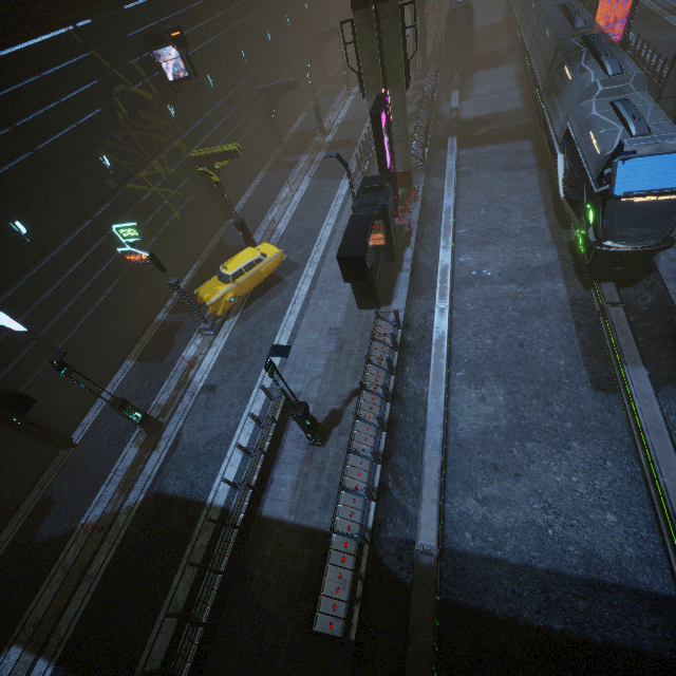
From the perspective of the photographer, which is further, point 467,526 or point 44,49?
point 44,49

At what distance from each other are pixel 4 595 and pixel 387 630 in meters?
13.4

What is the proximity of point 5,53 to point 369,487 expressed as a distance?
21341mm

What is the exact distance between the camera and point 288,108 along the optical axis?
3528cm

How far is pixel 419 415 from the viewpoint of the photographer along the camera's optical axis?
1339 cm

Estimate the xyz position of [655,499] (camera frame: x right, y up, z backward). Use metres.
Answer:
(9.33, -4.74, -9.94)

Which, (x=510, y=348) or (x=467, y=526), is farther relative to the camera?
(x=510, y=348)

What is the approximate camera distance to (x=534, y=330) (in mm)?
14672

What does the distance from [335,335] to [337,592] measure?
31.7ft

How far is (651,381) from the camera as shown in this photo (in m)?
11.5

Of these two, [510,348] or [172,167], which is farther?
[172,167]

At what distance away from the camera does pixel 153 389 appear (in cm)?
1648

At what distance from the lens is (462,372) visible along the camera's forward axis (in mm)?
14250

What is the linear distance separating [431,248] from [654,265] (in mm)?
9679

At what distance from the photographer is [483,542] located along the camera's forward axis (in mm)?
10453

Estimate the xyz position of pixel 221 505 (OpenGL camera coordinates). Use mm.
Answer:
(-4165, -5975, -12062)

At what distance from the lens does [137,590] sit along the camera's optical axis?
11.0 meters

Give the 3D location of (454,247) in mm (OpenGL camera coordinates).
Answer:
(6653, 5148, -19266)

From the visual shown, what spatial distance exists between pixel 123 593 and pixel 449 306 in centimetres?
1631

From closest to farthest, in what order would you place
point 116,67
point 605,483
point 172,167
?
point 605,483 < point 116,67 < point 172,167

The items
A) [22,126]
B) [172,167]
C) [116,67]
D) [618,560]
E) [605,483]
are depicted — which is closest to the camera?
[618,560]

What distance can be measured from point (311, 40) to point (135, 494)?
48761mm

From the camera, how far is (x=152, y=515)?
1244cm
